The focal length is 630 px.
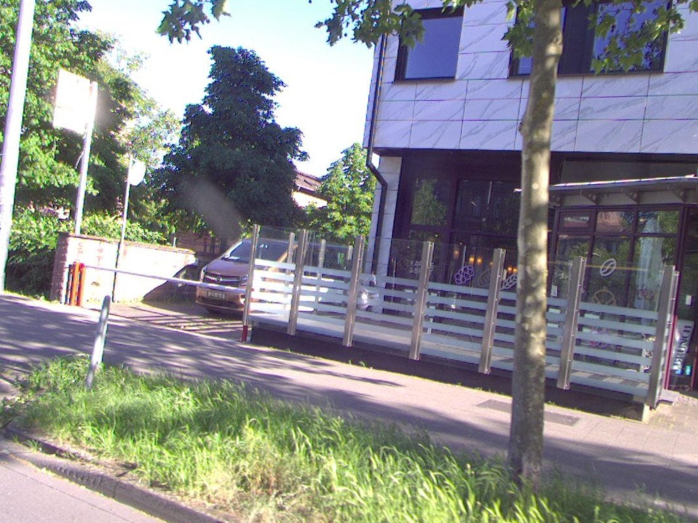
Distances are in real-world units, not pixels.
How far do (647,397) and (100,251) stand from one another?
1217cm

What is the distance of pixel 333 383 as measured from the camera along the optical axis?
8.70m

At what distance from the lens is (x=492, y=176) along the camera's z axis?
1468 centimetres

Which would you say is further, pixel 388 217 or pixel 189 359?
pixel 388 217

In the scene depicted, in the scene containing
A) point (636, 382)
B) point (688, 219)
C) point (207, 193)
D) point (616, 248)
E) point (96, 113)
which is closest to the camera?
point (636, 382)

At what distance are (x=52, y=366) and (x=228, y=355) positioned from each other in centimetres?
363

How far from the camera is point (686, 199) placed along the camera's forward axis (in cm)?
1059

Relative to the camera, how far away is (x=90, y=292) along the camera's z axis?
15.0m

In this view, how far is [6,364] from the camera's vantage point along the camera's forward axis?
7.55m

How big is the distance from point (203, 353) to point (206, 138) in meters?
19.2

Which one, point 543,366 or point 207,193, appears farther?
point 207,193

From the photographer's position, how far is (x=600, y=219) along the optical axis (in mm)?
12116

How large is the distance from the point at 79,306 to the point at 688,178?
41.3ft

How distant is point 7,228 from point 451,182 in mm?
10789

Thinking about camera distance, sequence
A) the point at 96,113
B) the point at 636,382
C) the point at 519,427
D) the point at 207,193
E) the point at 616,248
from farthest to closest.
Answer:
the point at 207,193
the point at 96,113
the point at 616,248
the point at 636,382
the point at 519,427

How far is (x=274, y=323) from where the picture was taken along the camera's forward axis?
454 inches

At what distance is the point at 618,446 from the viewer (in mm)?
6808

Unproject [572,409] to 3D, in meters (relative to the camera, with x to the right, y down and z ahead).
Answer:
(3.17, 2.01, 8.82)

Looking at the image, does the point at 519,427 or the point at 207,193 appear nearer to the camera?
the point at 519,427

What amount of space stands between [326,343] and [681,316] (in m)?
6.21

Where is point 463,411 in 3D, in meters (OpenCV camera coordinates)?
(1.42, 1.80, 7.77)

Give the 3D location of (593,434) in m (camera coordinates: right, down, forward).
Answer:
(2.91, 1.98, 7.39)

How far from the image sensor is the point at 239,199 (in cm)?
2544
